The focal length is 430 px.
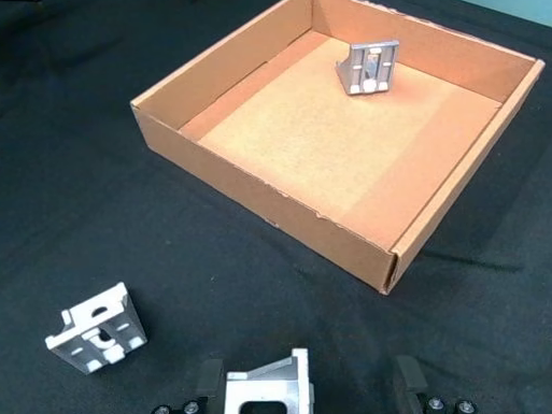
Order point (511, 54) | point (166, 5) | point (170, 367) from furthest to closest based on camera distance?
point (166, 5)
point (511, 54)
point (170, 367)

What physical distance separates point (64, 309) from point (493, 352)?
231mm

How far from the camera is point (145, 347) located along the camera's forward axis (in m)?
0.219

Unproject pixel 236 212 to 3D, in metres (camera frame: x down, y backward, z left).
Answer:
(0.004, -0.272, 0.025)

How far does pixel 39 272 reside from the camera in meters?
0.251

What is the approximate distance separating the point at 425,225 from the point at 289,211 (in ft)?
0.238

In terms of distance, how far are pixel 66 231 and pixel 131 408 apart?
12.4cm

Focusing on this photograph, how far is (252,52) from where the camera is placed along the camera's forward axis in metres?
0.349

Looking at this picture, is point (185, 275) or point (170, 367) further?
point (185, 275)

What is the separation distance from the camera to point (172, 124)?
31.3cm

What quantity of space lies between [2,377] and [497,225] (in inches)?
11.43

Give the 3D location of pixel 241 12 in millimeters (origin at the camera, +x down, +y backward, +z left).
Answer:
(-192, -425, 34)

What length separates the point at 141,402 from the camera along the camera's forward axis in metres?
0.202

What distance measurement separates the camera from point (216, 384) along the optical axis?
14.3 cm

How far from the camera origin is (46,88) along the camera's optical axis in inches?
14.23

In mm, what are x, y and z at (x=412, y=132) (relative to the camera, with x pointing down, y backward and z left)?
(-53, -308, -99)

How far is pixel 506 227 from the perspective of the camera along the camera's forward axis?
0.256 metres

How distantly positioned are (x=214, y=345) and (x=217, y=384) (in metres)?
0.077

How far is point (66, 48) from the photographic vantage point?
398 millimetres

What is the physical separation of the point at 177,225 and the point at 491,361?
0.192 m

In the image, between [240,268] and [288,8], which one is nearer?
[240,268]

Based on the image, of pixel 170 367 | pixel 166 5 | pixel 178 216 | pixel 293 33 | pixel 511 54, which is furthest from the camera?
pixel 166 5

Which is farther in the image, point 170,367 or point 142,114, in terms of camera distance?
point 142,114
